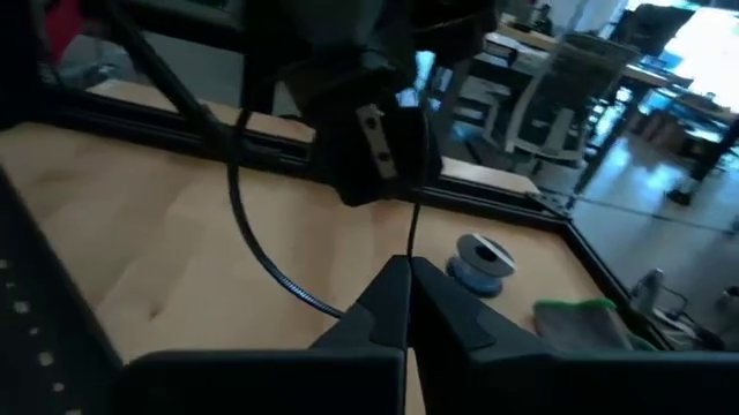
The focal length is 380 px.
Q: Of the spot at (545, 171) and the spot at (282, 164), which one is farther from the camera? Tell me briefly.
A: Looks like the spot at (545, 171).
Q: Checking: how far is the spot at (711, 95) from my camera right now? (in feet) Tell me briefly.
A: Depth: 13.4 ft.
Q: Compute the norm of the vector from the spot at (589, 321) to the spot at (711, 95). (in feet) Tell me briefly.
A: That's roughly 17.4 ft.
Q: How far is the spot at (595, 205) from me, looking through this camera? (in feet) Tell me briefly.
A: I'd say 9.6 ft.
